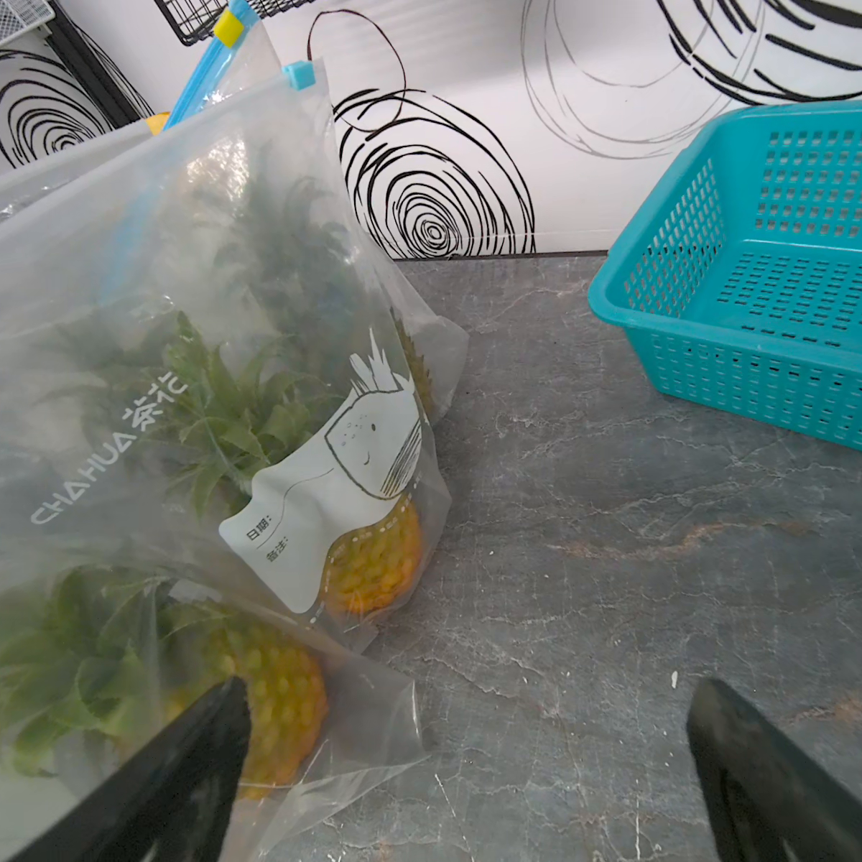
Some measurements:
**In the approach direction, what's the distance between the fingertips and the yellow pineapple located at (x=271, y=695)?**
around 117 mm

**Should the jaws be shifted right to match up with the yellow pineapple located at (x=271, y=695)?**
no

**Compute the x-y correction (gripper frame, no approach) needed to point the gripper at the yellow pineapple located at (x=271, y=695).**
113 mm left, 159 mm down

